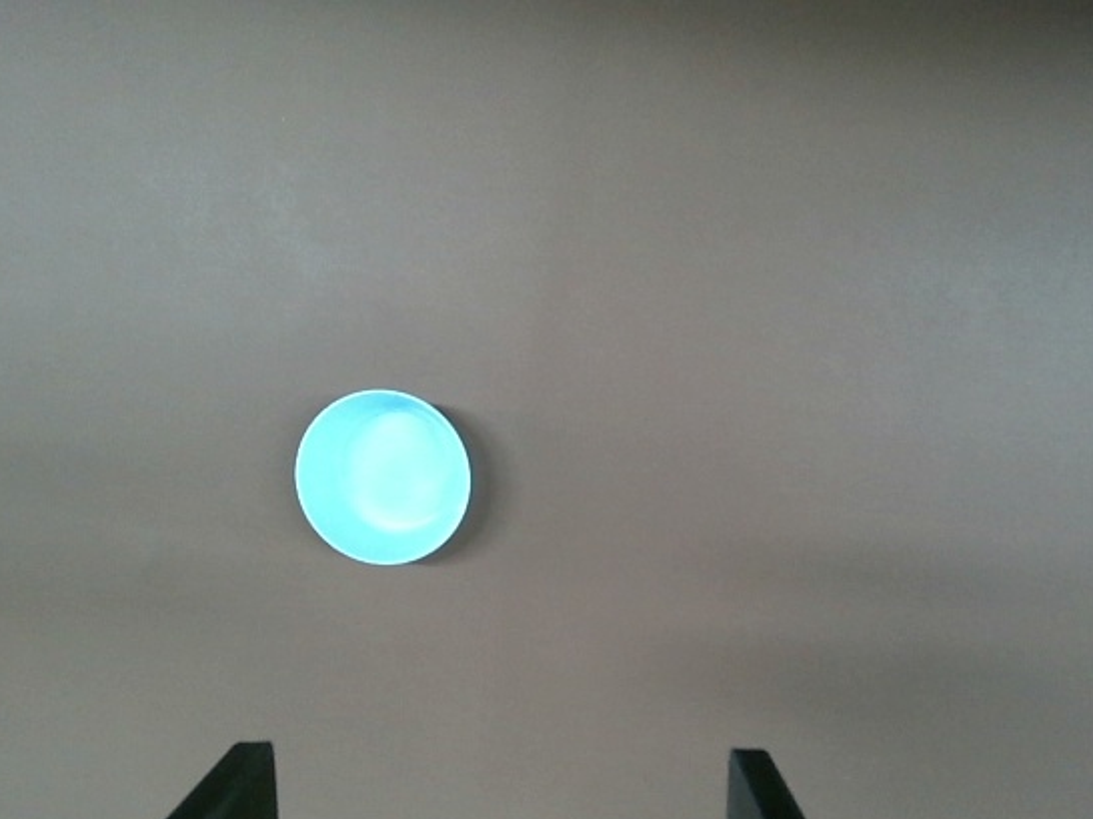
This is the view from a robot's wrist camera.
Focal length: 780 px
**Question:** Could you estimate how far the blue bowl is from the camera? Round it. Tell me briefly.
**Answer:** The distance from the camera to the blue bowl is 22 inches.

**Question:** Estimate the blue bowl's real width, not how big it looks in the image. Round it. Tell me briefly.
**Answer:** The blue bowl is roughly 5 inches across.

